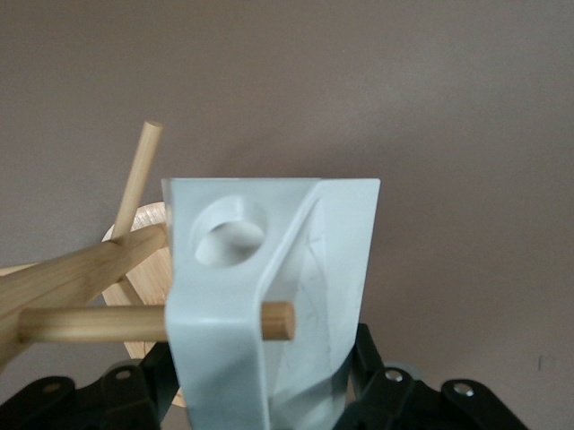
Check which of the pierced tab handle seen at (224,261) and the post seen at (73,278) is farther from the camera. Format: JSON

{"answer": "post"}

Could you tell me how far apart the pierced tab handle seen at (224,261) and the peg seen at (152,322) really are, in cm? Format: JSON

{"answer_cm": 2.7}

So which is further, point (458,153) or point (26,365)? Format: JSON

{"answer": "point (458,153)"}

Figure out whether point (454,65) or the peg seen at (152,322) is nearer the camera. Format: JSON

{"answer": "peg seen at (152,322)"}

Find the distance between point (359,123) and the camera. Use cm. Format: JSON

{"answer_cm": 38.3}

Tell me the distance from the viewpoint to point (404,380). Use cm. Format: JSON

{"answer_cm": 10.9}

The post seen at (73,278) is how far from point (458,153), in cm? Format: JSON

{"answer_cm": 40.6}

